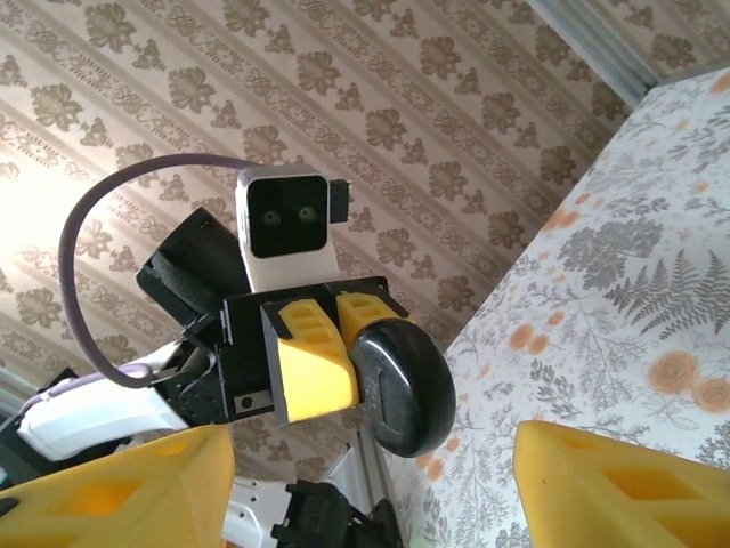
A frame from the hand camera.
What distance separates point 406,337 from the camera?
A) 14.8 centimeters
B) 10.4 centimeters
A

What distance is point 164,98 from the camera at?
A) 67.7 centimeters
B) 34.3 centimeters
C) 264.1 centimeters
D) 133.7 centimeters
A

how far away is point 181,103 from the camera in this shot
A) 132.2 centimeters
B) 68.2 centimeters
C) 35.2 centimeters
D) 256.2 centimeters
B

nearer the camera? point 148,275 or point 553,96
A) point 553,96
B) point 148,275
B

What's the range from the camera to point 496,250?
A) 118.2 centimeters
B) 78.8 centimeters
B

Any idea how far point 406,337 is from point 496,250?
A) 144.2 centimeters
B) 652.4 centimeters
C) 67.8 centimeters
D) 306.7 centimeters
C

